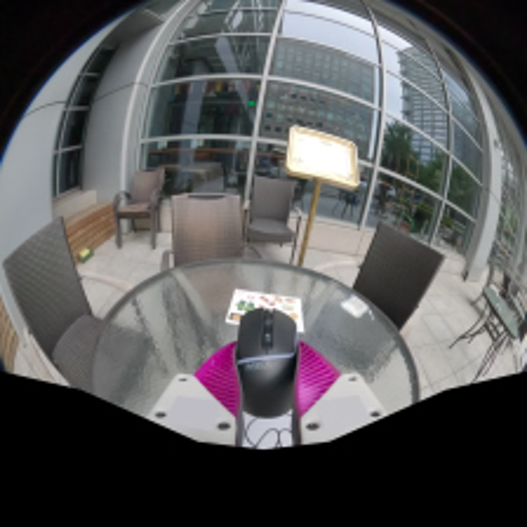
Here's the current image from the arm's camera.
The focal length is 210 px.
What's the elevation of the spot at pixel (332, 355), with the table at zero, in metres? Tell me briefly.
It's 0.000 meters up.
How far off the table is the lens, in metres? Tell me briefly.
The camera is at 0.401 meters.
